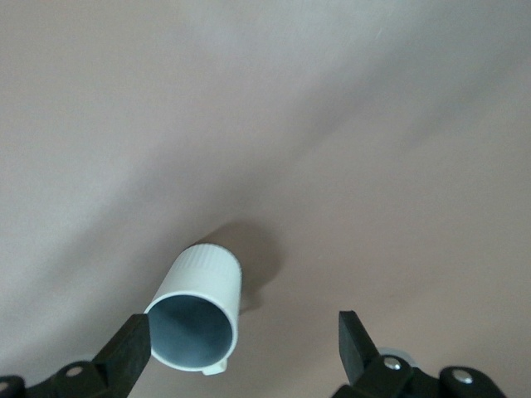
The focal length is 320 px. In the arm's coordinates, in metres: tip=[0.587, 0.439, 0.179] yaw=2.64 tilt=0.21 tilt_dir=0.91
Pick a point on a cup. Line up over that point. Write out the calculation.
Cup: at (200, 309)
Going straight down, the gripper lands at: (260, 204)
Error right in the picture ≈ -0.060 m
Error up in the picture ≈ -0.096 m
Picture right, in the arm's axes = (cos(yaw), sin(yaw)) = (cos(2.64), sin(2.64)) = (-0.877, 0.481)
Picture up, in the arm's axes = (-sin(yaw), cos(yaw)) = (-0.481, -0.877)
Move = error right × picture right + error up × picture up = -0.060 × (-0.877, 0.481) + (-0.096) × (-0.481, -0.877) = (0.099, 0.055) m
Goal = tip + move = (0.587, 0.439) + (0.099, 0.055) = (0.686, 0.494) m
Distance to move = √(0.099² + 0.055²) = 0.113 m
Already lined up (within 0.02 m)? 0.113 ≥ 0.02, so no
